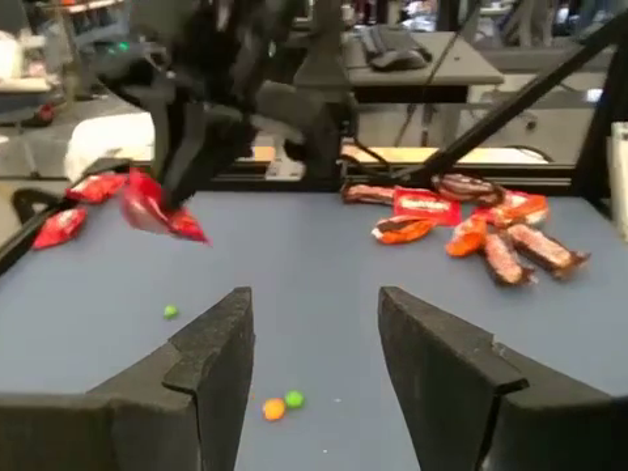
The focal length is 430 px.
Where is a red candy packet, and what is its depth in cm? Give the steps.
Position in the image: (420, 203)
Endpoints: (393, 198), (460, 213)
Size in the image = sqrt((460 - 393)^2 + (213 - 198)^2) = 69 px
Physical size: about 8.6 cm
Depth = focal length * physical size / size in the image = 430 * 8.6 / 69 = 53.6 cm
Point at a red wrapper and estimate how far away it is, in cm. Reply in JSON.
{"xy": [59, 230], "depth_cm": 53.6}
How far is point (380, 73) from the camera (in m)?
0.941
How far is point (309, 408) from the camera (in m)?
0.326
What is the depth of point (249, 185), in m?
0.632
